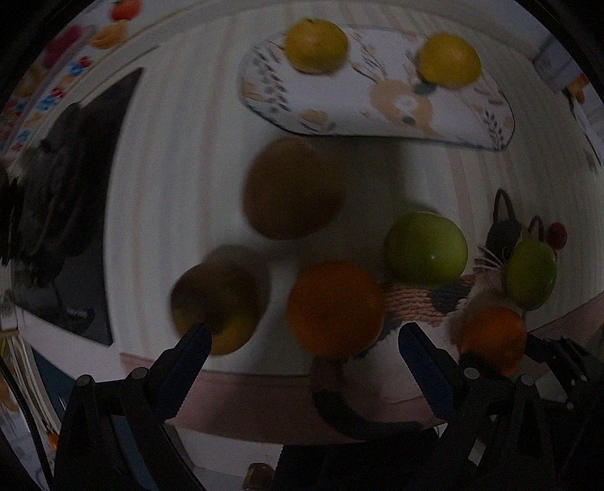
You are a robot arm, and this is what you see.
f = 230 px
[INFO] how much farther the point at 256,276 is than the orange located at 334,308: 5.0 cm.
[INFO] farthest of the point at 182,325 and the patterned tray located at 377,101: The patterned tray located at 377,101.
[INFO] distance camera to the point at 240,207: 17.7 cm.
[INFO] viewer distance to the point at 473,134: 15.0 cm.
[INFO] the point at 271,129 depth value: 17.7 cm.
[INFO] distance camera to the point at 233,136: 18.0 cm.
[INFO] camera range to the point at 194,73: 18.9 cm.
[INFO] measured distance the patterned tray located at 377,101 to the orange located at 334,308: 17.6 cm.
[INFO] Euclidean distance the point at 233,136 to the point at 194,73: 13.0 cm.
